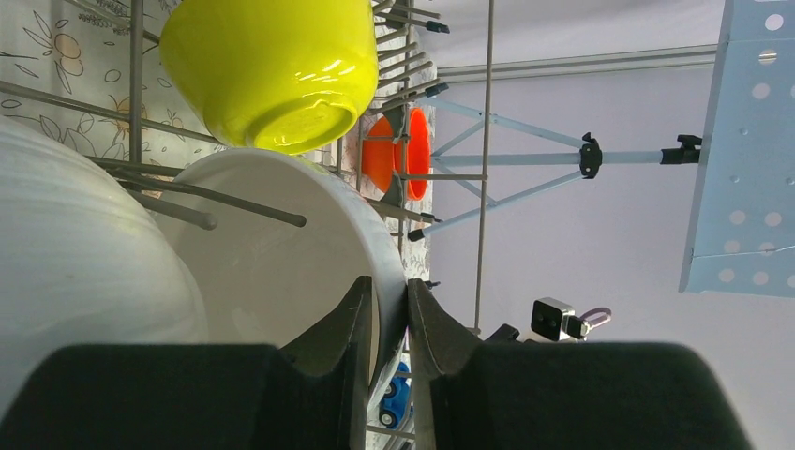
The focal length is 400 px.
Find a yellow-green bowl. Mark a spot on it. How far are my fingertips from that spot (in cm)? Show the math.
Where the fingertips would meet: at (393, 280), depth ≈ 14.9 cm
Yellow-green bowl: at (272, 61), depth ≈ 16.8 cm
Forward = object depth - fingertip depth = 16.8 - 14.9 = 1.9 cm
Right of the fingertips ≈ -5.1 cm
Down from the fingertips ≈ -8.9 cm
Total distance = √(forward² + right² + down²) = √(1.9² + (-5.1)² + (-8.9)²) = 10.4 cm
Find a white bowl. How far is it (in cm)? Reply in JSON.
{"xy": [97, 285], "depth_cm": 7.1}
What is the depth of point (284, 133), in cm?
20.6
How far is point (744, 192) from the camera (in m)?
0.555
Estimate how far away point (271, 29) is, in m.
0.165
